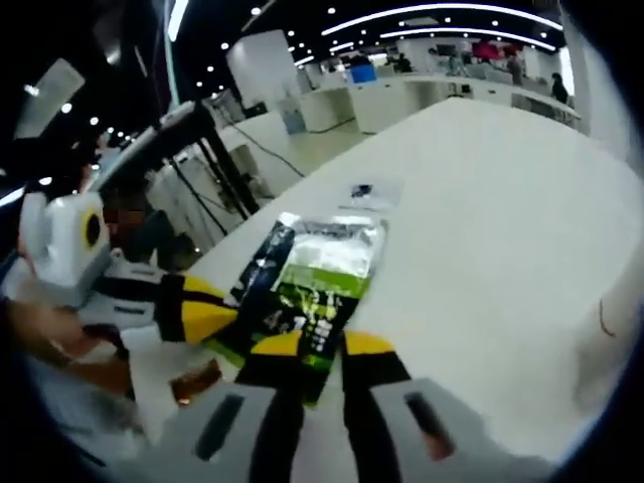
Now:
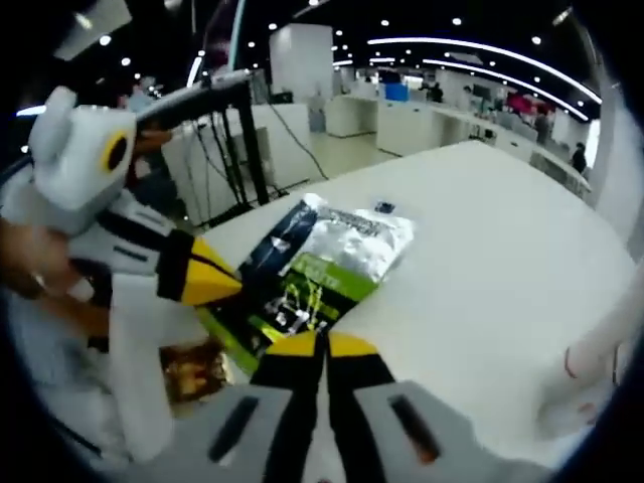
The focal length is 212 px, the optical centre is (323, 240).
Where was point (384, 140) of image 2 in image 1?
[365, 123]
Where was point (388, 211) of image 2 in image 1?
[366, 192]
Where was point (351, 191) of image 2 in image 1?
[326, 185]
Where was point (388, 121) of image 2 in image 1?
[364, 103]
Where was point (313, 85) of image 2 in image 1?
[281, 89]
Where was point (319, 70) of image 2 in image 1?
[283, 74]
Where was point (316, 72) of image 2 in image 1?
[281, 77]
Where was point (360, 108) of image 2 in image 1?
[332, 98]
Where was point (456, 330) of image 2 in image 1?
[459, 311]
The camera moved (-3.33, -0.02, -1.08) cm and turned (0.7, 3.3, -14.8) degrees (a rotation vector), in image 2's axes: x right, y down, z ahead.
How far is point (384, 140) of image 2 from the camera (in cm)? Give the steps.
Match in image 1: (365, 123)
Lens distortion: too large to triangulate
Estimated depth ≈ 253.2 cm
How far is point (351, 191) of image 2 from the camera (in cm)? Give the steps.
Match in image 1: (326, 185)
Lens distortion: small
Without the rotation = (326, 185) rotated by (-0.7, -3.3, 14.8) degrees = (327, 189)
Disparity in x = 327 - 351 = -24 px
Pixels from centre = 327 - 323 = 4 px
Depth = (focal length × move right - pixels from centre × move ahead) / disparity = (212 × (-3.33) - 4 × (-1.08)) / (-24) = (-705.96 - (-4.32)) / (-24) = -701.64 / (-24) = 29.2 cm
